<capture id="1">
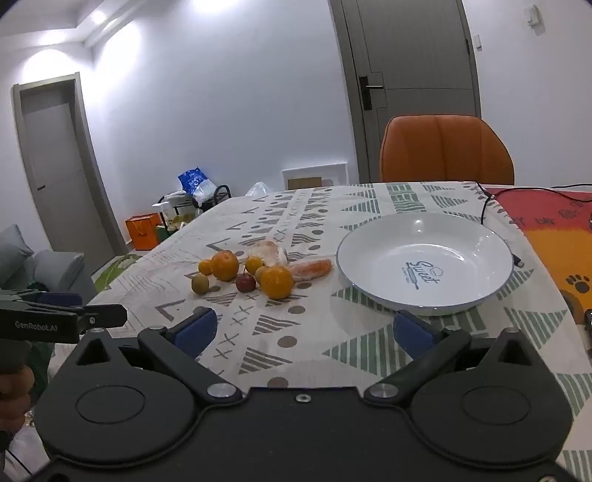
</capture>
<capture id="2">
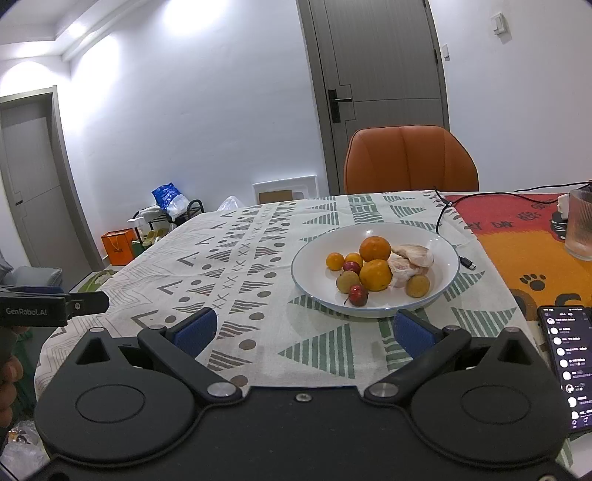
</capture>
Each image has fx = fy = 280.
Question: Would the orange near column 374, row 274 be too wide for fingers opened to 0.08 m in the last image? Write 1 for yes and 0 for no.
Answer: 0

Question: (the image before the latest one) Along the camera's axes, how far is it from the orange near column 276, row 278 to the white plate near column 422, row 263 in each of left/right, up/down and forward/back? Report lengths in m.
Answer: 0.18 right / 0.01 up / 0.01 forward

